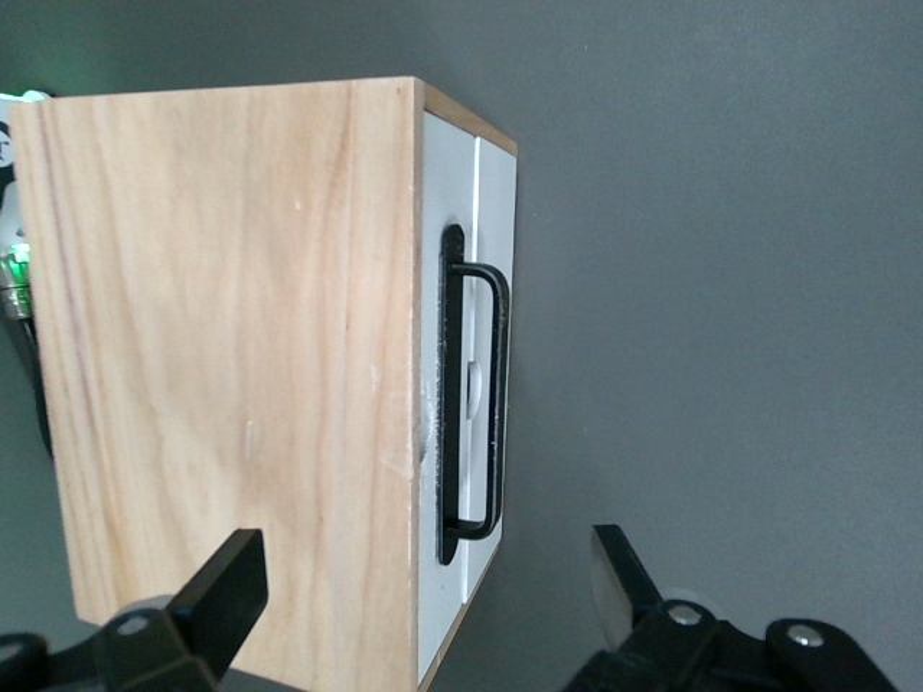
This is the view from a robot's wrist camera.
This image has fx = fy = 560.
(1) From the wrist camera view, how far is the handle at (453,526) from the fingertips?
Solution: Roughly 18.8 centimetres
